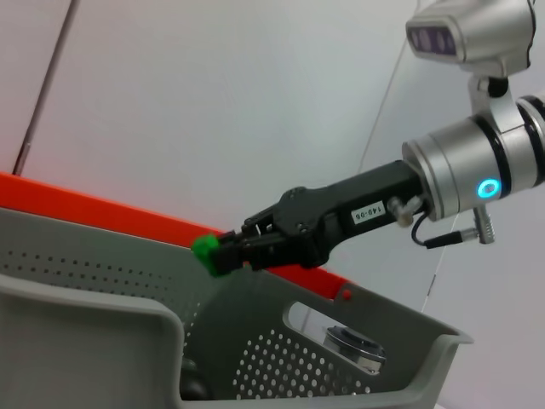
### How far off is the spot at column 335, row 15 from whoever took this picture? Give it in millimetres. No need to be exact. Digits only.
575

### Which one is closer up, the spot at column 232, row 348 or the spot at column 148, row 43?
spot at column 148, row 43

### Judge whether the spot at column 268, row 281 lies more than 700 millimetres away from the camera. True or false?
false

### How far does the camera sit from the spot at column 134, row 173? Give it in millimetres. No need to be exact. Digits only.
447

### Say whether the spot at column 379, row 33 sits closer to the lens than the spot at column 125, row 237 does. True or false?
false

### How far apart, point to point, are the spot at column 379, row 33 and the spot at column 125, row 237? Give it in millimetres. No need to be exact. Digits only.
403

